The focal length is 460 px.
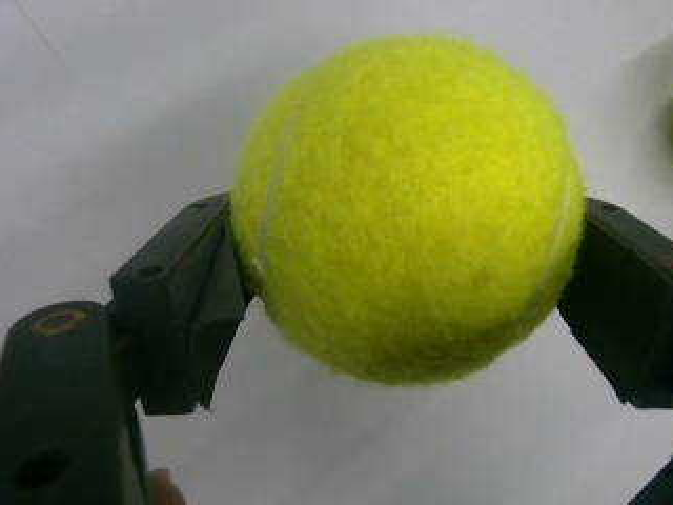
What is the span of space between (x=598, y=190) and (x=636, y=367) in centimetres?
21.3

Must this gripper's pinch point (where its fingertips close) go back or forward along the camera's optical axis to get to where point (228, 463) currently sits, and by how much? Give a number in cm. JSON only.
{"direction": "forward", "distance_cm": 4.9}

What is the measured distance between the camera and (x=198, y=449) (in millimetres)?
153

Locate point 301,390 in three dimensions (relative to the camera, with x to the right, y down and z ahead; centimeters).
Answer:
(-1.2, 5.1, 17.0)

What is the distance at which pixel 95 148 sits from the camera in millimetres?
159

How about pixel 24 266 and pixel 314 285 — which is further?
pixel 24 266

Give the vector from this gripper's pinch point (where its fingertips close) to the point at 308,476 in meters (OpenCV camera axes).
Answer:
(-0.024, 0.085, 0.057)

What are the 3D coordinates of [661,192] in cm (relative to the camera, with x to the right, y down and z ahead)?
(21.5, -4.0, 28.2)

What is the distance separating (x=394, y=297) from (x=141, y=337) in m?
0.043

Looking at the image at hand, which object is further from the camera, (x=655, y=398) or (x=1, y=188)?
(x=1, y=188)

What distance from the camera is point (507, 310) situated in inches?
3.33

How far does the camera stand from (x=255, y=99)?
0.605ft

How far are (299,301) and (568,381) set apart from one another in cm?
18.8

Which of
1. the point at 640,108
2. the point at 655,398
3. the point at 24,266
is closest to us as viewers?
the point at 655,398

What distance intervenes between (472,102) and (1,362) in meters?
0.084

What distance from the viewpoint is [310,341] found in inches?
3.66

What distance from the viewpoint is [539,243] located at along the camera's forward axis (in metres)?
0.083

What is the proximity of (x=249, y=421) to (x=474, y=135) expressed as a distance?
0.413 feet

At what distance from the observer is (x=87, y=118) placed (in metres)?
0.160

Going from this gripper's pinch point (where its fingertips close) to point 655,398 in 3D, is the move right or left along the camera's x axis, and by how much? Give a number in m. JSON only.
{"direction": "right", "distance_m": 0.043}

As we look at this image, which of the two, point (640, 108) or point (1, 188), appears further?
point (640, 108)

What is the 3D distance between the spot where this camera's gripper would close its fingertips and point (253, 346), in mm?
83

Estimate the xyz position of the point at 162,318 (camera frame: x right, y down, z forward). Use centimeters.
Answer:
(-2.8, 1.1, 7.7)

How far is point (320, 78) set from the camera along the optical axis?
0.091 metres

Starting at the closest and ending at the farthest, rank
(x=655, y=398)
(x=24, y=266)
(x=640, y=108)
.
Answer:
(x=655, y=398) → (x=24, y=266) → (x=640, y=108)

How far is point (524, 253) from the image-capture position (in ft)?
0.269

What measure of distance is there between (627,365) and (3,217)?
171 mm
